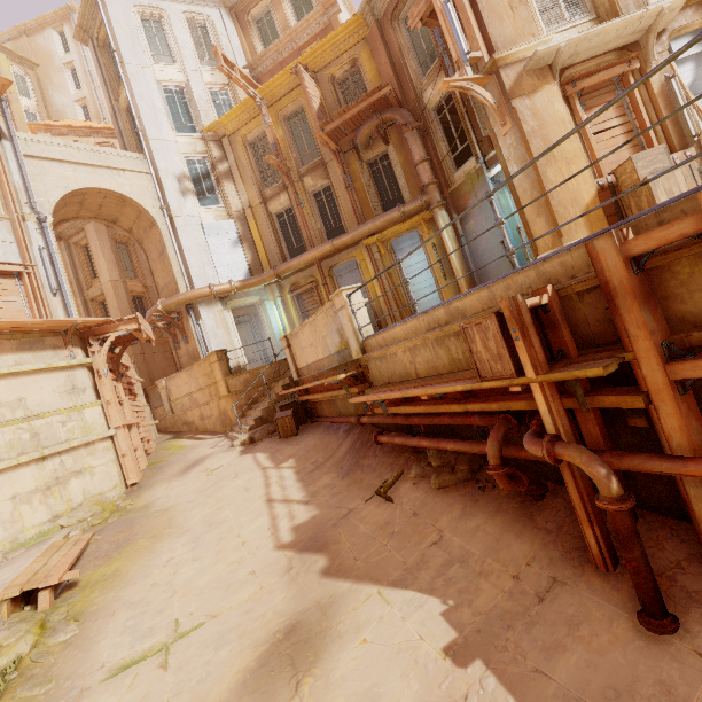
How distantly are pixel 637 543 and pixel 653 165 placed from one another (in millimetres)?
7325

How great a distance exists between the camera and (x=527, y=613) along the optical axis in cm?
332

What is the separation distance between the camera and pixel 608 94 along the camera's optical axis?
7864 millimetres

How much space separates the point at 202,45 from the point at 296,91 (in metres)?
6.97

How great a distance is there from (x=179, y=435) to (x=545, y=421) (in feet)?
56.4

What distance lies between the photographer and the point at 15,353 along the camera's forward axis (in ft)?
30.5

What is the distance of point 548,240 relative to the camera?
7.72 meters

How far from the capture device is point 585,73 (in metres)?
7.60

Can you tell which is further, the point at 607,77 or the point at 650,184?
the point at 607,77

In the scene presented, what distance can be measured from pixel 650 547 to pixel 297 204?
56.1ft

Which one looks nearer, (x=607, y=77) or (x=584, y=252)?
(x=584, y=252)

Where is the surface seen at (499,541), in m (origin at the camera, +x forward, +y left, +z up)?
(4.11, -1.65, -2.12)

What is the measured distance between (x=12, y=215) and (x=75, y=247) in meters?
13.8

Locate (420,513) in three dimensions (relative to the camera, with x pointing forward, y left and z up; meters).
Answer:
(5.08, -0.95, -2.23)

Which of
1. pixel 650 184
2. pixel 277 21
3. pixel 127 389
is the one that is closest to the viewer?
pixel 650 184

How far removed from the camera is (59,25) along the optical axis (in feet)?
116

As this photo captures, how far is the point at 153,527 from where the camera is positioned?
25.1 feet

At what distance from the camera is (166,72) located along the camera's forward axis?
59.4ft

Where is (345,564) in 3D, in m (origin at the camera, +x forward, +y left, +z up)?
(4.81, 0.07, -2.78)

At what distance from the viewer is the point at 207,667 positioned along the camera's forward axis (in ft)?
13.2

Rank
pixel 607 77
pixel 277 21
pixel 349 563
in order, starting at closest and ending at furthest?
pixel 349 563 → pixel 607 77 → pixel 277 21

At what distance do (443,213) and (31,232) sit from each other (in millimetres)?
14262

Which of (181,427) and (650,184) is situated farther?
(181,427)
